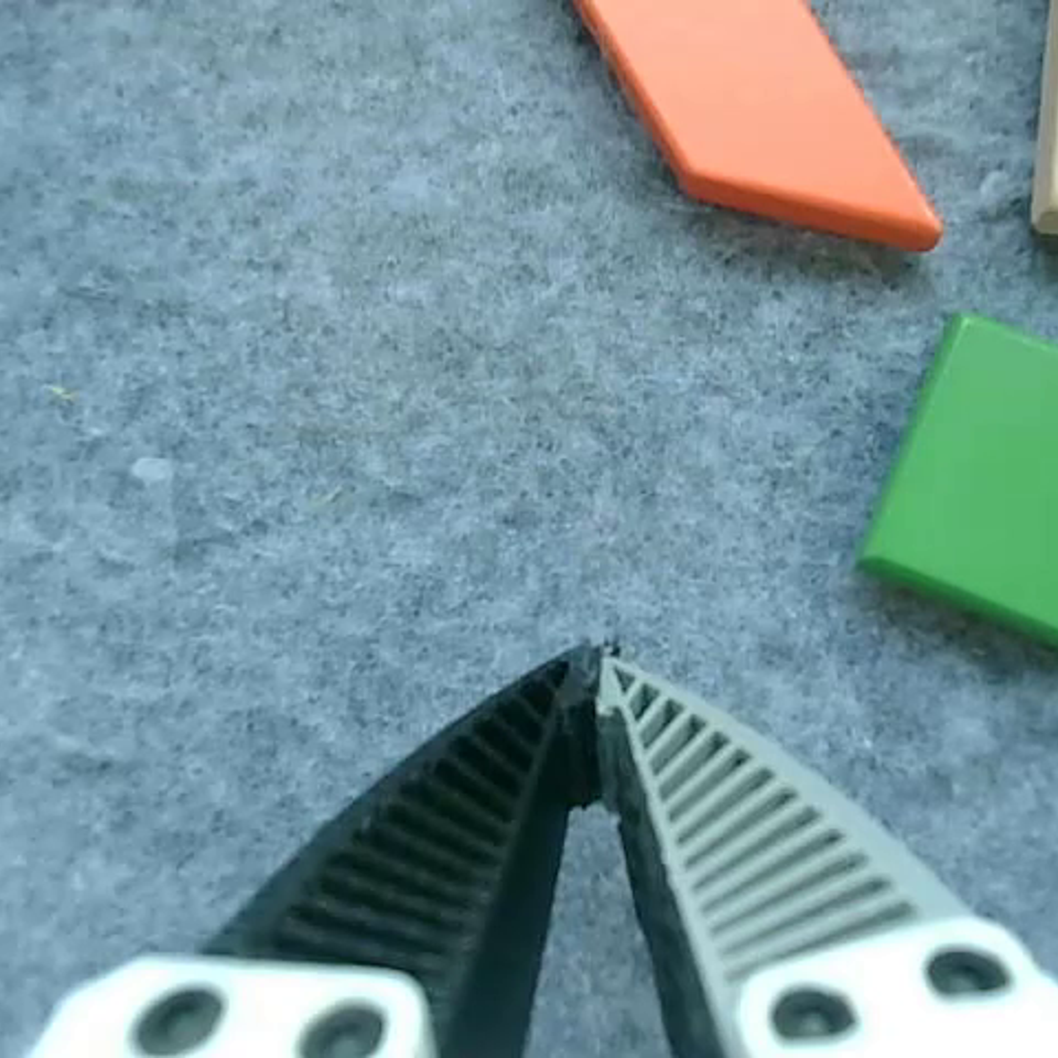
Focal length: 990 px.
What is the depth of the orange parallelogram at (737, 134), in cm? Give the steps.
Real span ≈ 2.6 cm
Endpoints: (674, 173), (845, 68)
Span in the image = sqrt((845 - 674)^2 + (173 - 68)^2) = 201 px
Distance = focal length * real span / span in the image = 990 * 2.6 / 201 = 12.8 cm
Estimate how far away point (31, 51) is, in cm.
15.1
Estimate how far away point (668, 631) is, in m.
0.136
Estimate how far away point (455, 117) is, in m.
0.144
